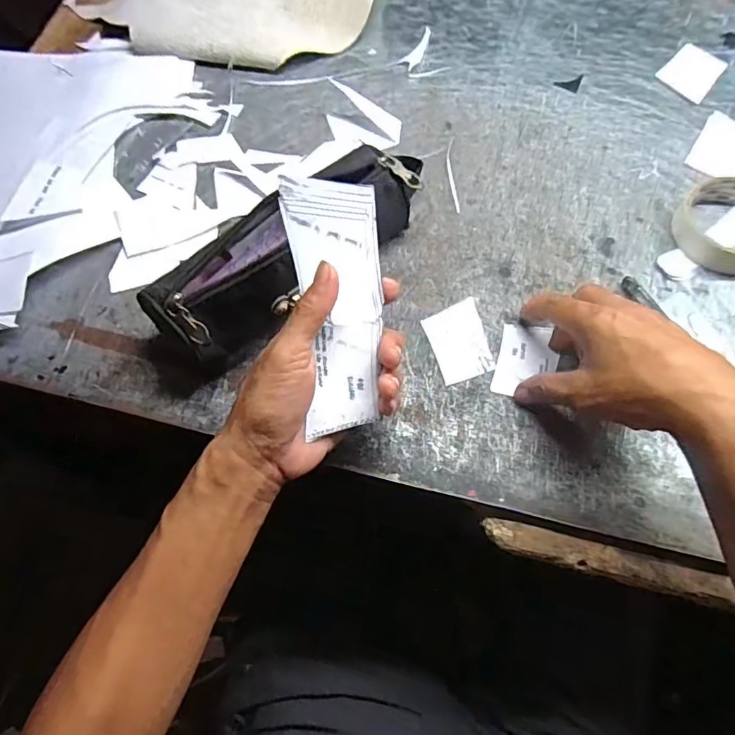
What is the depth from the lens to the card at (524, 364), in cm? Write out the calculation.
Opposite edges: (512, 323), (512, 397)
Real size parallel to the image plane ≈ 5.7 cm
Size in pixels = 397 - 323 = 74 px
Focal length ≈ 520 px
Depth = focal length · real size / size in pixels = 520 · 5.7 / 74 = 40.1 cm
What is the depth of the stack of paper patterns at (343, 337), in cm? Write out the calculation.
Opposite edges: (323, 179), (350, 429)
Real size parallel to the image plane ≈ 15.8 cm
Size in pixels = √((350 - 323)² + (429 - 179)²) = 251 px
Depth = focal length · real size / size in pixels = 520 · 15.8 / 251 = 32.7 cm
